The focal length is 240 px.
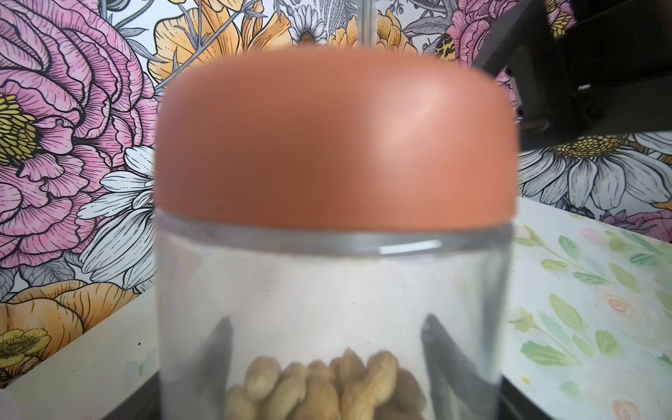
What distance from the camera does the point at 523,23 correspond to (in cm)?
10.4

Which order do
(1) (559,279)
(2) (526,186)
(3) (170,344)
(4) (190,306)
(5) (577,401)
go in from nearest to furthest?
1. (3) (170,344)
2. (4) (190,306)
3. (5) (577,401)
4. (1) (559,279)
5. (2) (526,186)

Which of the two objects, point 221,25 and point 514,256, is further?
point 514,256

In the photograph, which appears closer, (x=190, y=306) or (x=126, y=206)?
(x=190, y=306)

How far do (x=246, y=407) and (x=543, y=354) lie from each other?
41.7 centimetres

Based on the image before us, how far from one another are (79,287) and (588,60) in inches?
23.26

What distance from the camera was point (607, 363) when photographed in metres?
0.30

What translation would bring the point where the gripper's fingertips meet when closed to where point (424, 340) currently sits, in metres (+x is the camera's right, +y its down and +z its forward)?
(0.047, 0.013, 0.021)

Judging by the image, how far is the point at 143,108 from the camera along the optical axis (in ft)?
1.15

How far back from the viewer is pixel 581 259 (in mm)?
411

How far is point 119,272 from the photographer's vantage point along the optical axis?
0.40 meters

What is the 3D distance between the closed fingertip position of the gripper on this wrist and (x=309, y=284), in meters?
0.02

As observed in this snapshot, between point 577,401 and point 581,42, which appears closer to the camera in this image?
point 581,42

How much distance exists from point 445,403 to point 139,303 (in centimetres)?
51.0

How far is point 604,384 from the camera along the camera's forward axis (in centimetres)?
28.3

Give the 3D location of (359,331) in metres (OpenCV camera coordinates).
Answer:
(0.013, 0.052, 0.102)

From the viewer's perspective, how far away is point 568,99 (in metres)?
0.12

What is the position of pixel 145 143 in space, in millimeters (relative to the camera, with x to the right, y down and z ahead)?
(-285, -87, 366)

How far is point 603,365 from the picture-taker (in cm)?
29.6

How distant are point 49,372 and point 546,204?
97.9 centimetres

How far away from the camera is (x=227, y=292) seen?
11.0cm

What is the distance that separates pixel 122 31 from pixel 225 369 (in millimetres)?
418

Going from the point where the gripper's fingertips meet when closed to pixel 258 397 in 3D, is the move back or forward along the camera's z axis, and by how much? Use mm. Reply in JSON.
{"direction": "back", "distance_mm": 35}

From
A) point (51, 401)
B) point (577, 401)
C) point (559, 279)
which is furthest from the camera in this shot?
point (559, 279)

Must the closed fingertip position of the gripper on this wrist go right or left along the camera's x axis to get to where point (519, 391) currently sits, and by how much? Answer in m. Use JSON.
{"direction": "right", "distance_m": 0.039}

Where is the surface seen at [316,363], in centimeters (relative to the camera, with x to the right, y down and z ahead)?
(-0.5, 5.4, 8.6)

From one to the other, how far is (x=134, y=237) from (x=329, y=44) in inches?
22.14
